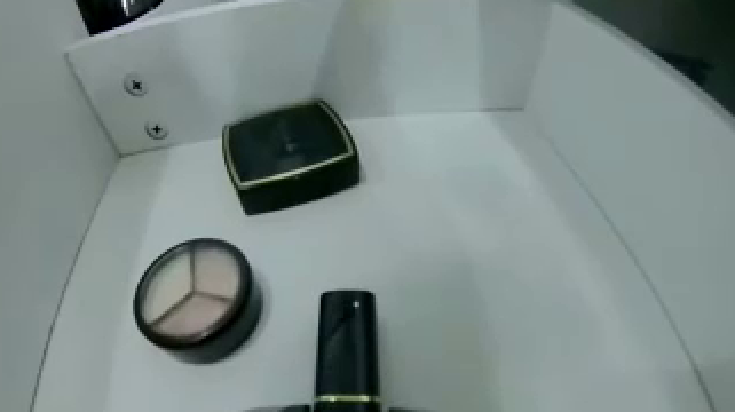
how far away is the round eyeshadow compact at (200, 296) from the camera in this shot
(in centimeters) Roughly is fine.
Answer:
13
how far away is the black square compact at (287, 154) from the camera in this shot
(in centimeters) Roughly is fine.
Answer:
17
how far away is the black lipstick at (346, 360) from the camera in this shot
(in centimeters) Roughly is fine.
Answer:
12
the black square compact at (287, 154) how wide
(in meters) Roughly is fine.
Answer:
0.06
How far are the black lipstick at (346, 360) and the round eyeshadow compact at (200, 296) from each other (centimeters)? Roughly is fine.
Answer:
6
